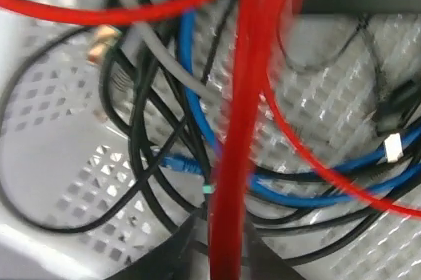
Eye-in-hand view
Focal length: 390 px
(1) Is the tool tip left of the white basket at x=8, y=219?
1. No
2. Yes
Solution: 1. No
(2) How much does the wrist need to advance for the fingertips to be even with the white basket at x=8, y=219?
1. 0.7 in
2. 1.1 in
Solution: 2. 1.1 in
